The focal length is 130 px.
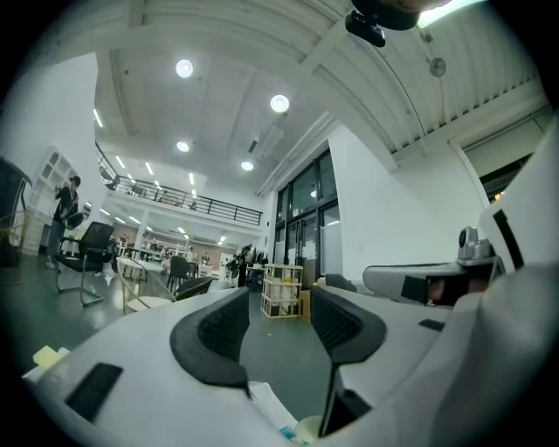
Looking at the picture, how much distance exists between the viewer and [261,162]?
5.25m

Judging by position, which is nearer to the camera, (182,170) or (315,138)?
(315,138)

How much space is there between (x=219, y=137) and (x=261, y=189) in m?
2.81

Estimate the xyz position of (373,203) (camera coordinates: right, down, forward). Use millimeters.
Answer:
(1537, -321, 1920)

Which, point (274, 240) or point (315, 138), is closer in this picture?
point (315, 138)

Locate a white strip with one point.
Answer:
(266, 403)

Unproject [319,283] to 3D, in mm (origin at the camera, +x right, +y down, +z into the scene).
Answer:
(724, 1141, 2312)

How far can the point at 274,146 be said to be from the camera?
4.38 metres

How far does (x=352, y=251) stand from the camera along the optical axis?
2.10 m

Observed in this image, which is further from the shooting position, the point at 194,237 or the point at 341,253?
the point at 194,237

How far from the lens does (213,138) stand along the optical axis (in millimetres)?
4205

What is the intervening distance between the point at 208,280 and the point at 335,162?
3306 mm

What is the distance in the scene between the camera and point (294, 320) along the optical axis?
1747mm

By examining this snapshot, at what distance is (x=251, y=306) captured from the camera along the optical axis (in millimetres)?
2254

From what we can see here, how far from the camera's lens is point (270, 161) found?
17.031 feet

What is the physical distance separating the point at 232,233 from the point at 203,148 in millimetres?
3842

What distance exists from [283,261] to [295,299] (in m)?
2.42

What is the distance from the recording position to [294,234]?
4356 mm
